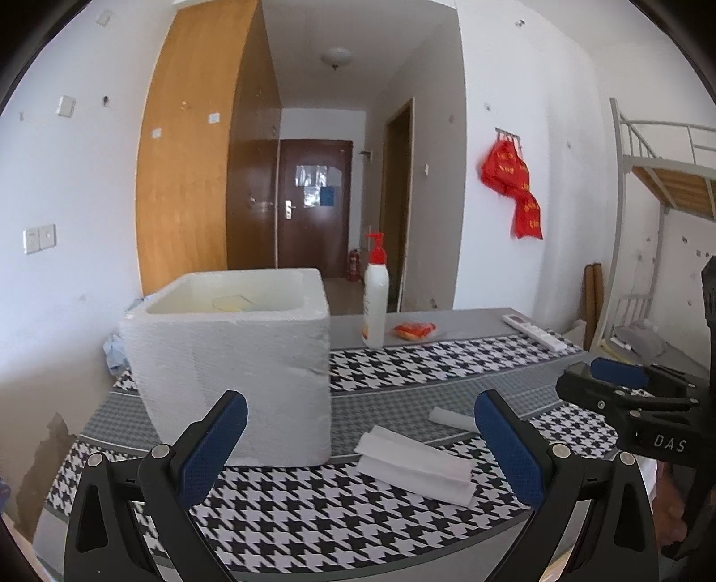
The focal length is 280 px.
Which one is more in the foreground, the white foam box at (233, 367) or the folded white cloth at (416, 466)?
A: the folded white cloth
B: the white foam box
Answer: B
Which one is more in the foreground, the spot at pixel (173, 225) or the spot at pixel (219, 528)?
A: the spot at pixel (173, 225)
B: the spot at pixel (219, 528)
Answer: B
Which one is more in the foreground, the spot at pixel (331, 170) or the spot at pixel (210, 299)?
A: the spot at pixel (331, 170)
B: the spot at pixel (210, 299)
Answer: B
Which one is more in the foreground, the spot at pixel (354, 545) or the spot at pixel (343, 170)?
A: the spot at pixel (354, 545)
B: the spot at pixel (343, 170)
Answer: A
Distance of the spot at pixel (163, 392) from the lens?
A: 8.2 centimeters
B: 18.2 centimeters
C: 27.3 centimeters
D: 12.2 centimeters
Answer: B
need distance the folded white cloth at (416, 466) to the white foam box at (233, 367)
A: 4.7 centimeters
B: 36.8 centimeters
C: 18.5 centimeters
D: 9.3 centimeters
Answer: C
